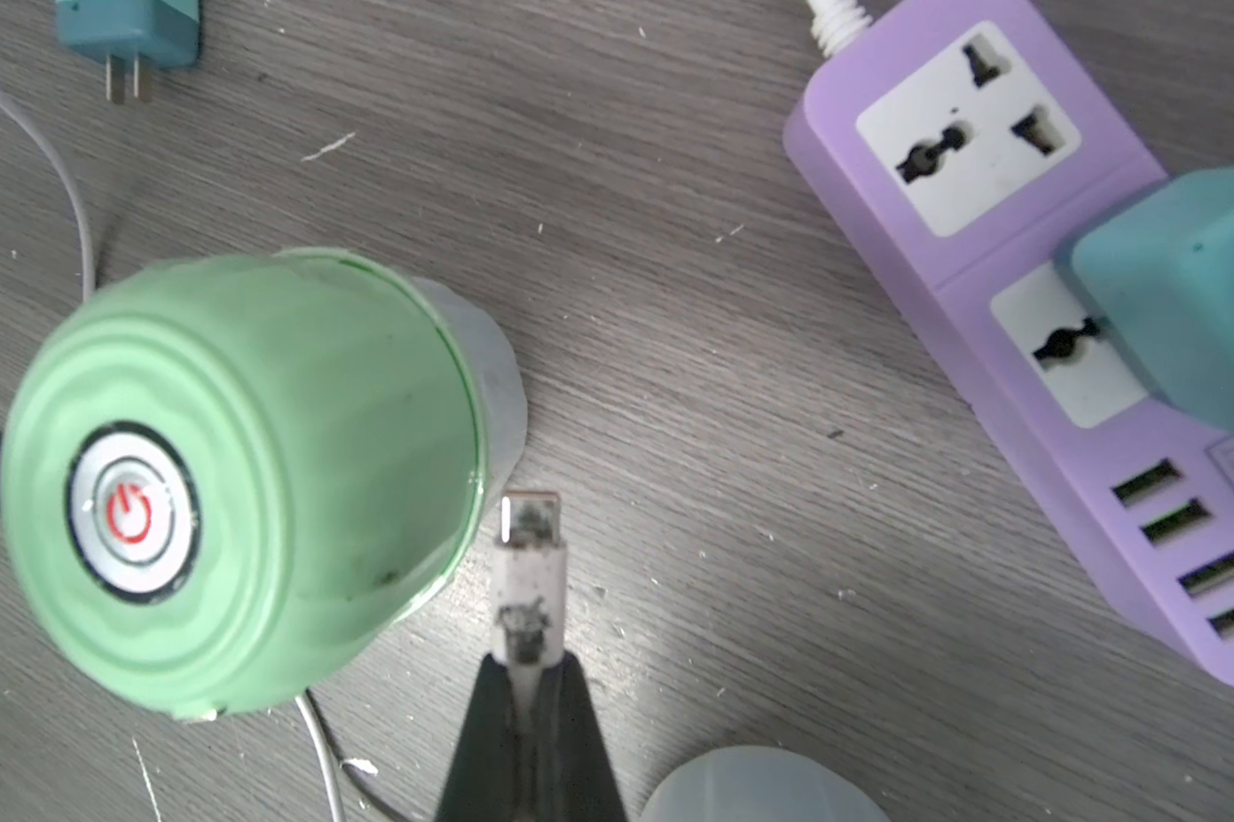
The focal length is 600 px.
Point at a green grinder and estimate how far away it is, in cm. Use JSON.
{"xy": [271, 416], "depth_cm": 9.1}
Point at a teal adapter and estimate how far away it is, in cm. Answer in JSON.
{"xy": [1159, 276], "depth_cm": 9.7}
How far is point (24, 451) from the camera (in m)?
0.10
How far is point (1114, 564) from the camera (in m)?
0.14
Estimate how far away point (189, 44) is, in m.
0.22
